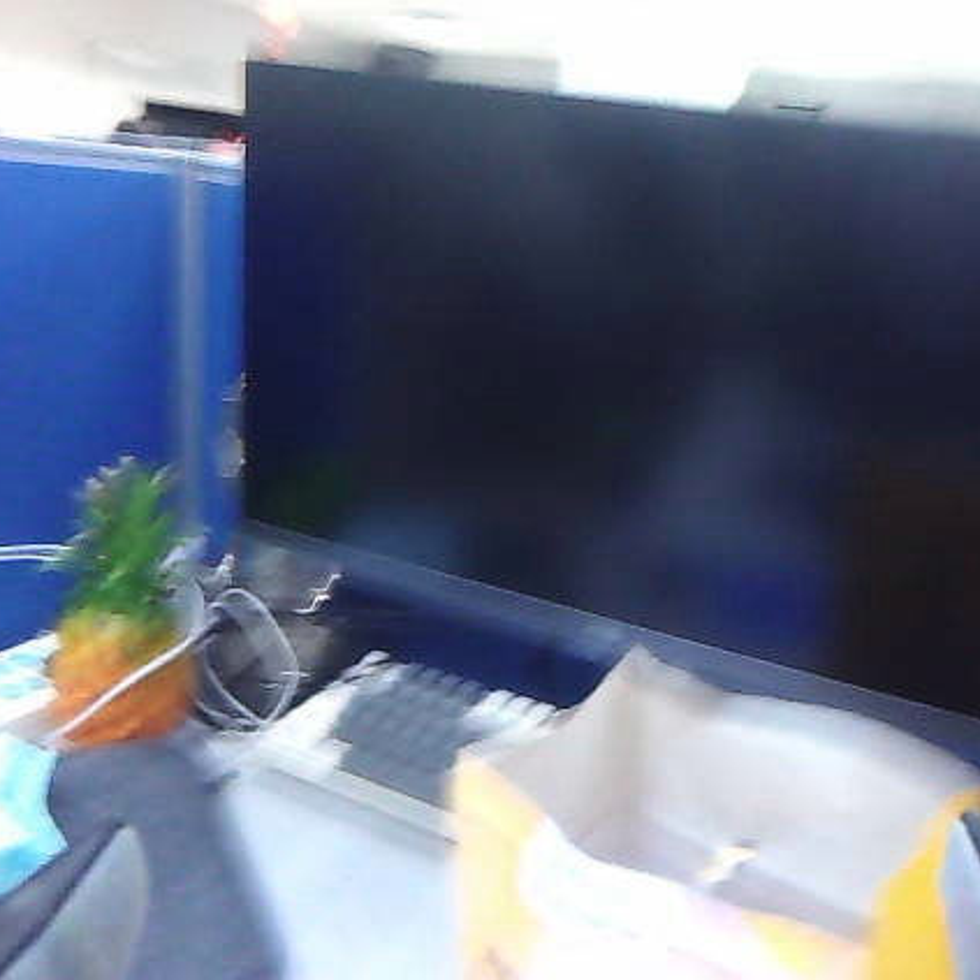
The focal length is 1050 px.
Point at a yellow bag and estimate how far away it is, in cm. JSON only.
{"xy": [700, 844], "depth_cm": 41.3}
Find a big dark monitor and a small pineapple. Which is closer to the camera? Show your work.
Big dark monitor: pixel (700, 425), depth ≈ 64.6 cm
Small pineapple: pixel (114, 642), depth ≈ 77.1 cm
Depths: 64.6 < 77.1
Answer: big dark monitor
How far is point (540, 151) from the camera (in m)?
0.659
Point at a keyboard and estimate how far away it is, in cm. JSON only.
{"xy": [406, 728], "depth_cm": 80.8}
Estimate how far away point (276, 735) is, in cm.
80.9
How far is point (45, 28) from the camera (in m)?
4.365
